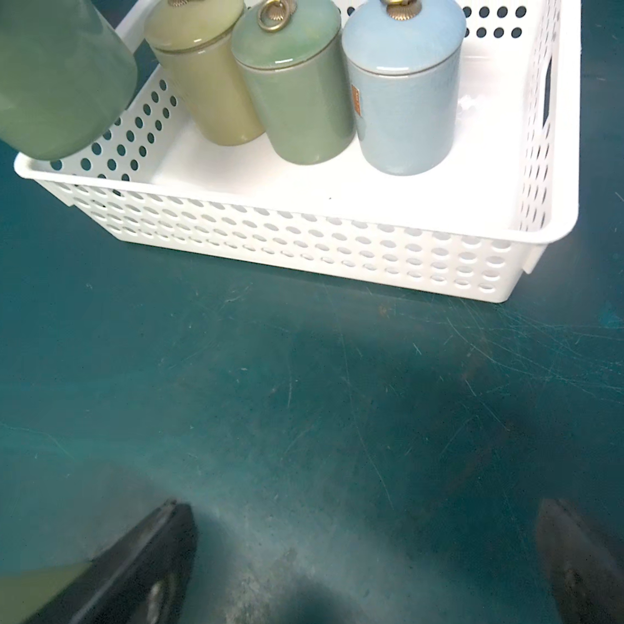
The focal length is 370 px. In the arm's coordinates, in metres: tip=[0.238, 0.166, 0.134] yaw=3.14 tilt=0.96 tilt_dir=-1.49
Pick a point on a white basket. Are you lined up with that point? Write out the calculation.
White basket: pixel (449, 230)
Going straight down, the gripper lands at: (388, 535)
Error right in the picture ~ 0.040 m
Error up in the picture ~ 0.129 m
Picture right, in the arm's axes = (cos(yaw), sin(yaw)) = (cos(3.14), sin(3.14)) = (-1.000, 0.002)
Picture up, in the arm's axes = (-sin(yaw), cos(yaw)) = (-0.002, -1.000)
Move = error right * picture right + error up * picture up = 0.040 * (-1.000, 0.002) + 0.129 * (-0.002, -1.000) = (-0.040, -0.129) m
New position = tip + move = (0.238, 0.166) + (-0.040, -0.129) = (0.198, 0.037) m
Length of the move = sqrt((-0.040)**2 + (-0.129)**2) = 0.135 m
Lined up (within 0.02 m)? 0.135 >= 0.02, so no
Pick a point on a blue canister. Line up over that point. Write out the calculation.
Blue canister: pixel (401, 35)
Going straight down, the gripper lands at: (388, 535)
Error right in the picture ~ 0.022 m
Error up in the picture ~ 0.258 m
Picture right, in the arm's axes = (cos(yaw), sin(yaw)) = (cos(3.14), sin(3.14)) = (-1.000, 0.002)
Picture up, in the arm's axes = (-sin(yaw), cos(yaw)) = (-0.002, -1.000)
Move = error right * picture right + error up * picture up = 0.022 * (-1.000, 0.002) + 0.258 * (-0.002, -1.000) = (-0.023, -0.258) m
New position = tip + move = (0.238, 0.166) + (-0.023, -0.258) = (0.215, -0.092) m
Length of the move = sqrt((-0.023)**2 + (-0.258)**2) = 0.259 m
Lined up to begin with (within 0.02 m)? 0.259 >= 0.02, so no
